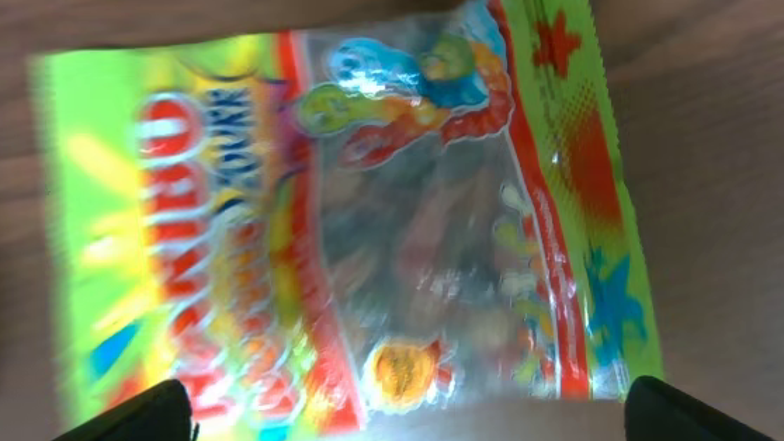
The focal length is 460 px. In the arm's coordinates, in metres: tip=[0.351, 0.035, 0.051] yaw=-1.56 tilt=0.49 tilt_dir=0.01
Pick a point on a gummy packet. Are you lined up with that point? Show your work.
Gummy packet: pixel (343, 235)
Where the gripper would land: (400, 368)
Gap right in the image ≈ -0.018 m
Gap up in the image ≈ 0.041 m
Image right, in the arm's axes = (cos(yaw), sin(yaw)) = (cos(-1.56), sin(-1.56)) = (0.011, -1.000)
Image up, in the arm's axes = (-sin(yaw), cos(yaw)) = (1.000, 0.011)
Move = gap right · image right + gap up · image up = -0.018 · (0.011, -1.000) + 0.041 · (1.000, 0.011) = (0.041, 0.018) m
Target = tip + move = (0.351, 0.035) + (0.041, 0.018) = (0.392, 0.053) m
Length of the move = √(0.041² + 0.018²) = 0.045 m
Lined up (within 0.02 m)? 0.045 ≥ 0.02, so no
